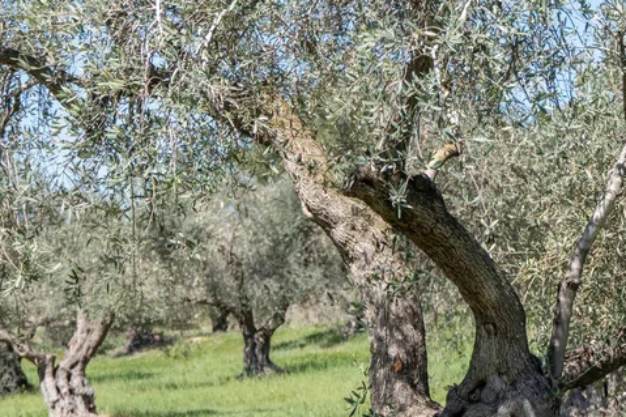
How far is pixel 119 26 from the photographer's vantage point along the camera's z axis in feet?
34.9

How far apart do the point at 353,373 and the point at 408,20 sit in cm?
4627

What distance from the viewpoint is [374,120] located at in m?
8.99

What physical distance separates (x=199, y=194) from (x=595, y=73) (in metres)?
2.49

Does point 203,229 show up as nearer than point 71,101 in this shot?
No

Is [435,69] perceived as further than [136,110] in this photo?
No

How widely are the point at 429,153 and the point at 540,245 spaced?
124 inches

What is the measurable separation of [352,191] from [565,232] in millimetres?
4656

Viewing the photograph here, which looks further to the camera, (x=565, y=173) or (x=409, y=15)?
(x=565, y=173)

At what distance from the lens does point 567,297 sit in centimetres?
1207

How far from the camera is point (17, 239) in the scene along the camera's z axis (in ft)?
36.4

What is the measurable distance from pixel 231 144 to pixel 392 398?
240 cm

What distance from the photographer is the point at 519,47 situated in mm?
10623

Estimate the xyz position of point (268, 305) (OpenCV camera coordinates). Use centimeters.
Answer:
(-132, 287, 5935)

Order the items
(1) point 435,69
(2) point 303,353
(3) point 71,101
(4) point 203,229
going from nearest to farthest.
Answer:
(1) point 435,69
(3) point 71,101
(4) point 203,229
(2) point 303,353

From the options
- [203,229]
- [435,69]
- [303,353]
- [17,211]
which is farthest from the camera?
[303,353]

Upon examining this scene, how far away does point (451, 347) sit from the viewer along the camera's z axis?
21998 mm

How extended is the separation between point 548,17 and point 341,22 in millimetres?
2640

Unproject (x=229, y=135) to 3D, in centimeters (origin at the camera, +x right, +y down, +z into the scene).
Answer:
(-47, -41, 1133)

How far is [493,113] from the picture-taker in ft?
34.3

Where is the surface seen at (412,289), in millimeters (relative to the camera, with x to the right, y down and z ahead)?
(630, 514, 12679)

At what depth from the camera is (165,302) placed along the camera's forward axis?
4837cm

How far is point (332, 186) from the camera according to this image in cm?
1220
